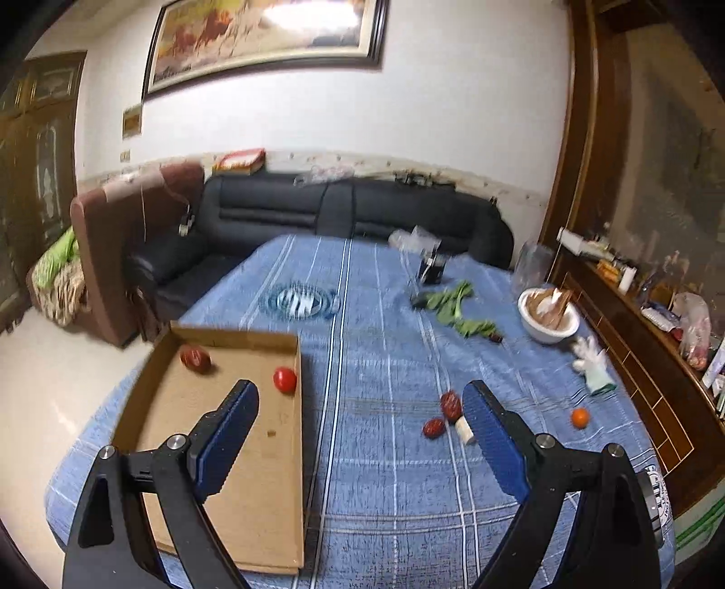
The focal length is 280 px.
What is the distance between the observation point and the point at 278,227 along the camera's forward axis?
1.414 meters

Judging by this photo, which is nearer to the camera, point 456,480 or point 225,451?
point 225,451

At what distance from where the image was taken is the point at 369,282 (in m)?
0.612

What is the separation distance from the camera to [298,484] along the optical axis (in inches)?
8.22

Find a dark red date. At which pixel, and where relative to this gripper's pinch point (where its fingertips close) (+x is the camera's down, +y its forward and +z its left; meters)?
[195, 359], offset (0.036, 0.182, 0.215)

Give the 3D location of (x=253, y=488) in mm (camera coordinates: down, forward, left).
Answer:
(181, 217, 107)

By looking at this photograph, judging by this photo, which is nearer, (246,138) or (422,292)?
(422,292)

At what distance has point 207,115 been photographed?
1.363 meters

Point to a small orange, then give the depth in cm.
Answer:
[580, 416], 30.2 cm

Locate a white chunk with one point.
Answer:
(465, 429)

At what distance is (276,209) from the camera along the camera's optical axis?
1412mm

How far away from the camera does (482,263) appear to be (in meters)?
1.342

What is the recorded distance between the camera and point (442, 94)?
120.3 centimetres

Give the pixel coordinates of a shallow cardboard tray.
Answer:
(231, 482)

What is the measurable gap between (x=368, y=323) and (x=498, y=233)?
1182mm

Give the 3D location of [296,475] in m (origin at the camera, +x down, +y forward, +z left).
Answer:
(0.160, 0.221, 0.061)

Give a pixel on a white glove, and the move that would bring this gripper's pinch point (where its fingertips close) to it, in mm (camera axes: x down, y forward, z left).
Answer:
(593, 365), offset (83, 264, -453)

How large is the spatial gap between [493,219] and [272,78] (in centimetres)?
157.2

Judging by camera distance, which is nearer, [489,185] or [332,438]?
[332,438]

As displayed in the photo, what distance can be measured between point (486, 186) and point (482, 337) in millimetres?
1324

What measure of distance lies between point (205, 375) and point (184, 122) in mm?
2067

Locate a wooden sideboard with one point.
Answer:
(634, 363)

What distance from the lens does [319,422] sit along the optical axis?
1.008ft
